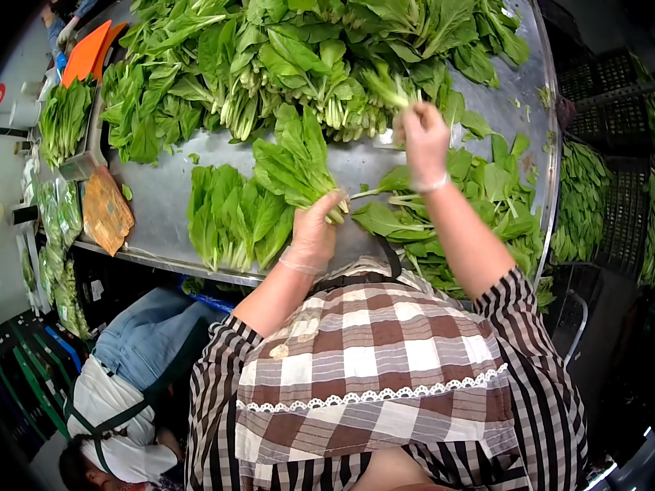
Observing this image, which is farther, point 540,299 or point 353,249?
point 540,299

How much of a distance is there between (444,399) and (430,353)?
1.84 inches

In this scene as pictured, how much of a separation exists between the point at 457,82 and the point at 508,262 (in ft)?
1.393

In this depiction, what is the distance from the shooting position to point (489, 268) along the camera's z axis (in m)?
0.290

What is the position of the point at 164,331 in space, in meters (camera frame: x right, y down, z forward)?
(-0.606, 0.314, 0.743)

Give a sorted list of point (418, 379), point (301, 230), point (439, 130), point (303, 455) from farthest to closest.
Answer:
point (301, 230), point (439, 130), point (418, 379), point (303, 455)

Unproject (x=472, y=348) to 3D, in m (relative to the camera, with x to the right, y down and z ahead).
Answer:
(0.133, 0.095, 0.190)

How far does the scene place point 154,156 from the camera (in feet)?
1.639

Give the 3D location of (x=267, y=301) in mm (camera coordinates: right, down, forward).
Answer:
(-85, 78, 342)

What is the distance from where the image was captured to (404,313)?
0.817 ft

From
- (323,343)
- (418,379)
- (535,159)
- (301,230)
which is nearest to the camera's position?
(418,379)

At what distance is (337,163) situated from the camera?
0.498m

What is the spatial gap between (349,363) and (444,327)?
0.096 metres

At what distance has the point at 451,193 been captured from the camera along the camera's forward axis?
0.307 m

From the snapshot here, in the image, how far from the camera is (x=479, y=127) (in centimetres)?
44.0

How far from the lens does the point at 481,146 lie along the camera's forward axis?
1.492 feet

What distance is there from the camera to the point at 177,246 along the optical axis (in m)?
0.560

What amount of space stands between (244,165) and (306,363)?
0.436 m

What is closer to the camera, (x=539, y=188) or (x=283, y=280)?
(x=283, y=280)

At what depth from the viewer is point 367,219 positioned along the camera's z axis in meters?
0.513

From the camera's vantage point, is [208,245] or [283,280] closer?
[283,280]

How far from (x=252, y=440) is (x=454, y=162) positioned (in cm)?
55.1

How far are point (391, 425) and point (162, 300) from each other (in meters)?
1.101
